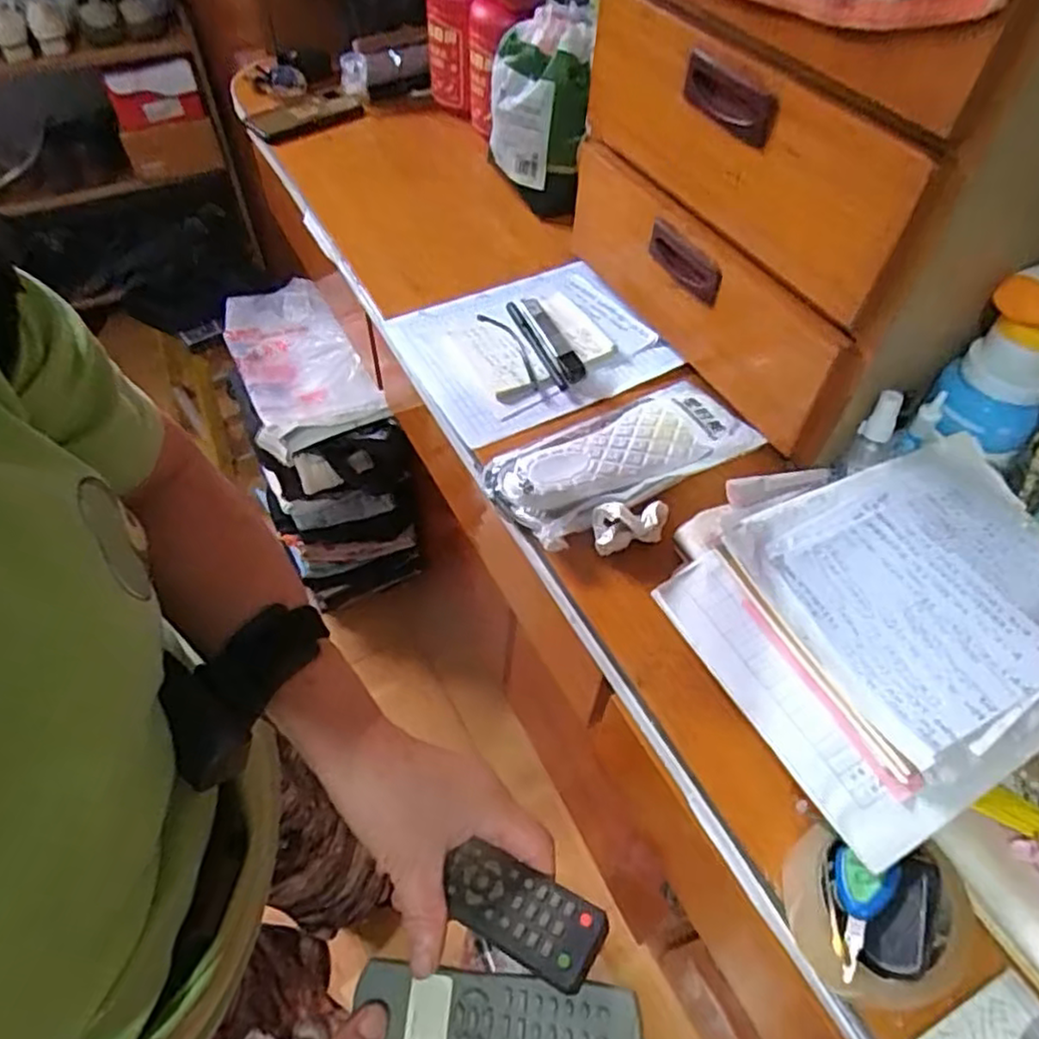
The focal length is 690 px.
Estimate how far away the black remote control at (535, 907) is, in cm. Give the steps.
Edges: (444, 862), (595, 960)
True size across the view ≈ 9.0 cm
Size in the image = √((595 - 444)² + (960 - 862)²) = 180 px
Depth = focal length · true size / size in the image = 690 · 9.0 / 180 = 34.5 cm
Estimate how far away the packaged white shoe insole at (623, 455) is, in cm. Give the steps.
Edges: (503, 516), (722, 405)
True size across the view ≈ 22.5 cm
Size in the image = √((722 - 503)² + (516 - 405)²) = 246 px
Depth = focal length · true size / size in the image = 690 · 22.5 / 246 = 63.1 cm
